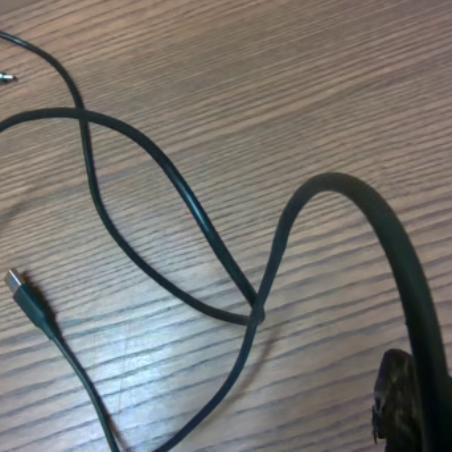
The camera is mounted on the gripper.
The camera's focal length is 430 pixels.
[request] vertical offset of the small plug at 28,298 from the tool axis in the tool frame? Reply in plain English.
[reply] You'd move 8.8 cm down.
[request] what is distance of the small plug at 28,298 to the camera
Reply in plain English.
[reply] That's 26.6 cm.
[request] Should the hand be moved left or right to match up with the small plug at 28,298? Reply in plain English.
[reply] Left!
